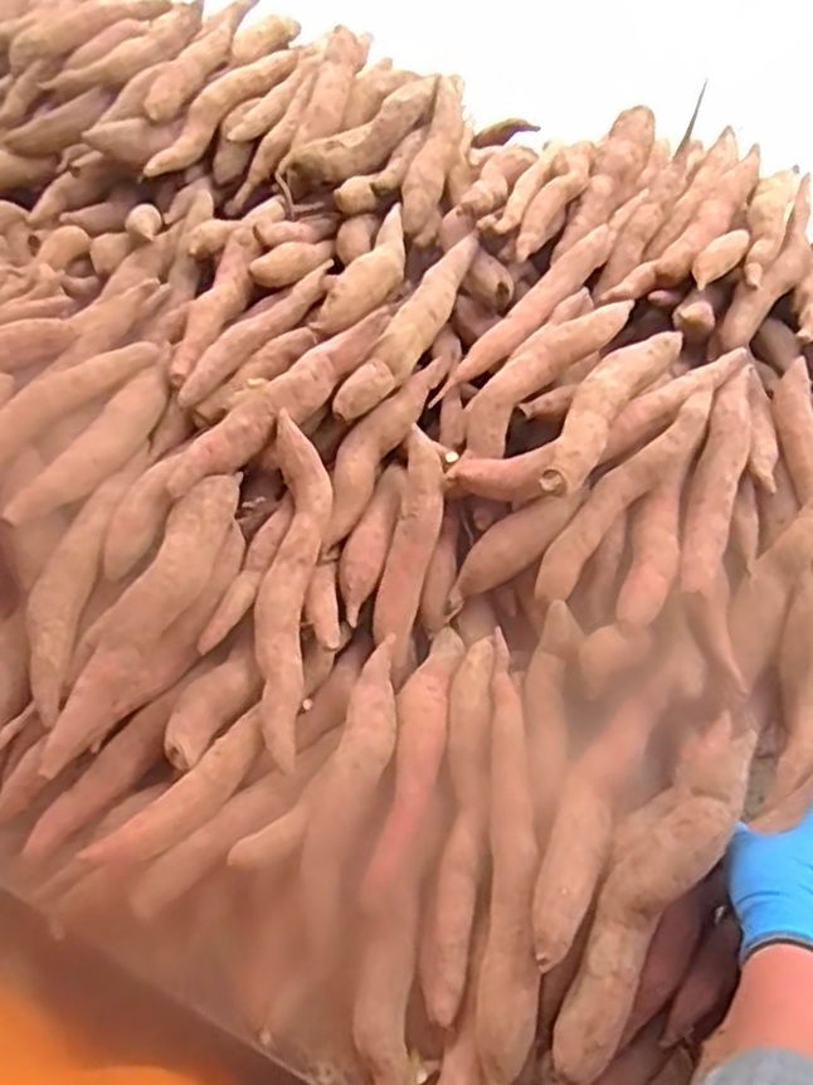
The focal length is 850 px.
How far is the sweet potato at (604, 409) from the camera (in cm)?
65.7
